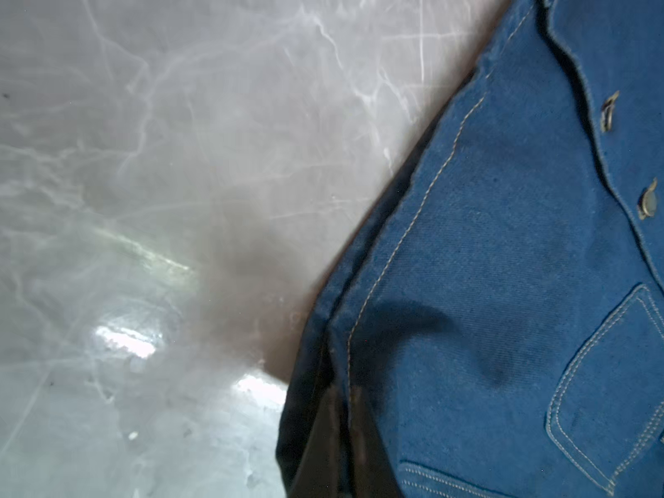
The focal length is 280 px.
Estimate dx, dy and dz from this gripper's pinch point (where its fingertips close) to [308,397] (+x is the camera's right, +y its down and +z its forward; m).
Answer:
(-0.014, 0.009, 0.024)

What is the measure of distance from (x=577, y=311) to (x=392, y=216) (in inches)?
5.26

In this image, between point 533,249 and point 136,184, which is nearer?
point 136,184

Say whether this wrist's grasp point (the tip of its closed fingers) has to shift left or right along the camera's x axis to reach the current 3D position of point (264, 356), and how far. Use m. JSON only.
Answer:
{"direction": "left", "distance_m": 0.033}

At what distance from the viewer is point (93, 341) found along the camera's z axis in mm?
102

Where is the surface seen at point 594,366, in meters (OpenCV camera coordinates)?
(0.174, 0.072, 0.176)

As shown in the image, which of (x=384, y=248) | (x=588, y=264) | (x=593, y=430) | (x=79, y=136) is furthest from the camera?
(x=593, y=430)

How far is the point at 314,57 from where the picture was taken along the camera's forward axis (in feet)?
0.369

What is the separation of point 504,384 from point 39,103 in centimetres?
22.0

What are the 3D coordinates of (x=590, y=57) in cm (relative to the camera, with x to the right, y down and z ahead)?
(14.0, -9.7, 14.2)

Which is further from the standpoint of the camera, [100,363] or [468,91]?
[468,91]

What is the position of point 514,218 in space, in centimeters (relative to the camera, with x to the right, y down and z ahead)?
(9.4, -1.5, 13.8)

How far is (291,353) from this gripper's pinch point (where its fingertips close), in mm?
38

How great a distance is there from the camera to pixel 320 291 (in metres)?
0.125

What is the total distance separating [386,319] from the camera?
131mm

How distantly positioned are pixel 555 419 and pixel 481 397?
7.3cm

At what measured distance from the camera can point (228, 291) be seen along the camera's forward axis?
114 millimetres

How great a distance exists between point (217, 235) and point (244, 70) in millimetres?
59

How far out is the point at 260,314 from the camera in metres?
0.119

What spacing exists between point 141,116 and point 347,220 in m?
0.083

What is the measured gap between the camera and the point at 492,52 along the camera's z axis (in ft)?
0.422

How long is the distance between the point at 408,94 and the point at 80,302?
15.0cm

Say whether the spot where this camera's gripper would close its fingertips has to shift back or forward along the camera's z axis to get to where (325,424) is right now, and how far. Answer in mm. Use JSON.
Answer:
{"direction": "back", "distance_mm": 19}

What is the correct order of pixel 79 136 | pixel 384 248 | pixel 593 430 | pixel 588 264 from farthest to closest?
pixel 593 430 → pixel 588 264 → pixel 384 248 → pixel 79 136

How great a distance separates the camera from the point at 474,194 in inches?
5.24

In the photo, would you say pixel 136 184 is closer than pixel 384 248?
Yes

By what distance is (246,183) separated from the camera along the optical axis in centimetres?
11.1
